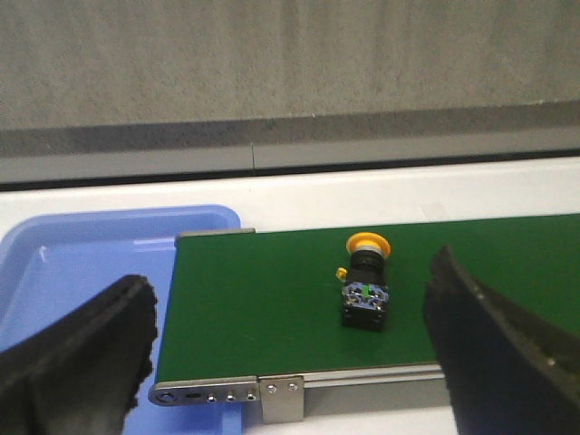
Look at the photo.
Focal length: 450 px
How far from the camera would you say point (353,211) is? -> Roughly 562 mm from the viewpoint.
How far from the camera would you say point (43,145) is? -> Roughly 563 mm from the viewpoint.
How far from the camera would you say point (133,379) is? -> Roughly 104 mm from the viewpoint.
